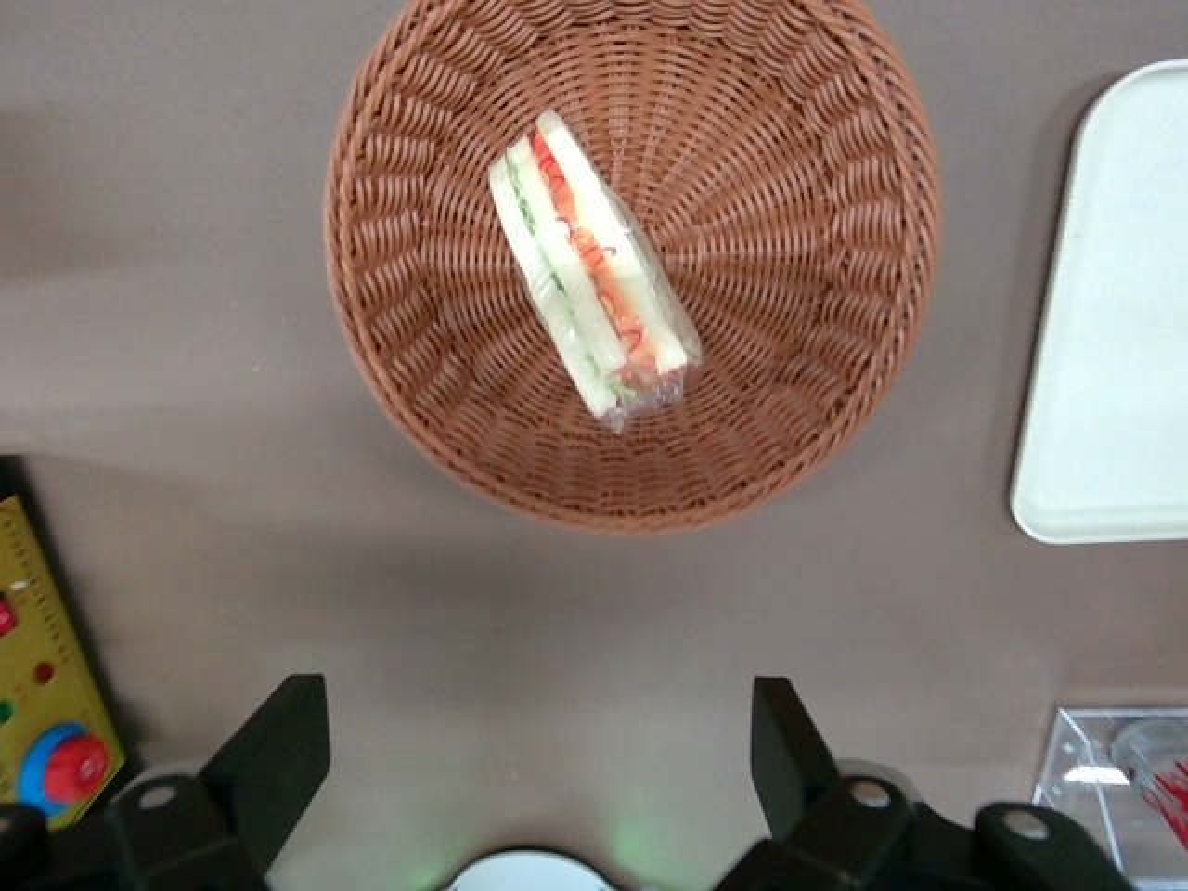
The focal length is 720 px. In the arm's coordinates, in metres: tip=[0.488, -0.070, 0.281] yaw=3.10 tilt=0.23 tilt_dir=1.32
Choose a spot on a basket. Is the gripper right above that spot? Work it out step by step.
Basket: pixel (429, 398)
Spot straight below the gripper: (598, 363)
Error right in the picture ~ -0.091 m
Error up in the picture ~ -0.009 m
Picture right, in the arm's axes = (cos(yaw), sin(yaw)) = (cos(3.10), sin(3.10)) = (-0.999, 0.042)
Picture up, in the arm's axes = (-sin(yaw), cos(yaw)) = (-0.042, -0.999)
Move = error right * picture right + error up * picture up = -0.091 * (-0.999, 0.042) + (-0.009) * (-0.042, -0.999) = (0.091, 0.005) m
Target = tip + move = (0.488, -0.070) + (0.091, 0.005) = (0.579, -0.065) m
Length of the move = sqrt(0.091**2 + 0.005**2) = 0.091 m
Lined up (within 0.02 m)? 0.091 >= 0.02, so no
